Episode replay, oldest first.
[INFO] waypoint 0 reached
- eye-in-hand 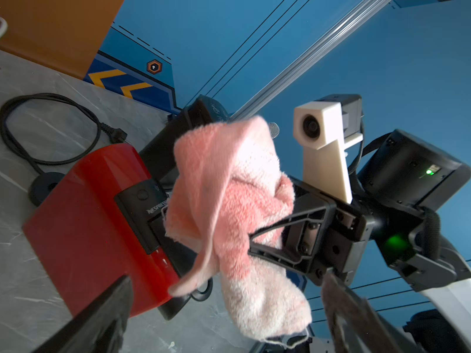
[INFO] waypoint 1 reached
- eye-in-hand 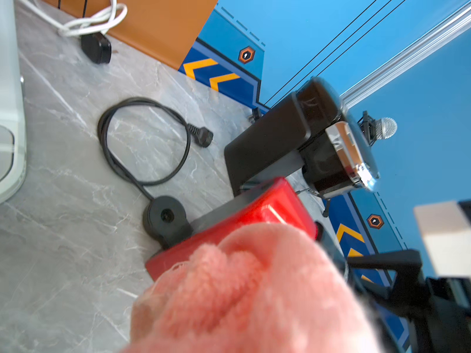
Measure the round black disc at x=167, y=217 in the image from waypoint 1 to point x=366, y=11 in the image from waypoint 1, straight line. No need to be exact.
659 millimetres

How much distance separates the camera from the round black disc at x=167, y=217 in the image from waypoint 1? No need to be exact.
281 millimetres

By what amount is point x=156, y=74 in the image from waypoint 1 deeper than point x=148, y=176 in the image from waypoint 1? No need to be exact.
112 millimetres

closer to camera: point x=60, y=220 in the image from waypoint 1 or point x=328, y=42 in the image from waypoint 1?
point x=60, y=220 in the image from waypoint 1

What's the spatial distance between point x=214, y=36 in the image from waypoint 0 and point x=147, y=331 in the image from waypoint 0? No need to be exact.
672 millimetres

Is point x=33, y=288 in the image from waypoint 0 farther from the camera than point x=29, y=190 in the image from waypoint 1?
yes

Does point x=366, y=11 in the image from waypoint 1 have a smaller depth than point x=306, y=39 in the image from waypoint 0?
yes

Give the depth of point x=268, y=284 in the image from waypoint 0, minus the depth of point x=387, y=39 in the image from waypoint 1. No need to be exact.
-453 millimetres

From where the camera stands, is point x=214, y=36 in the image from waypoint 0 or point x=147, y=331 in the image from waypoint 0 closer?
point x=147, y=331 in the image from waypoint 0

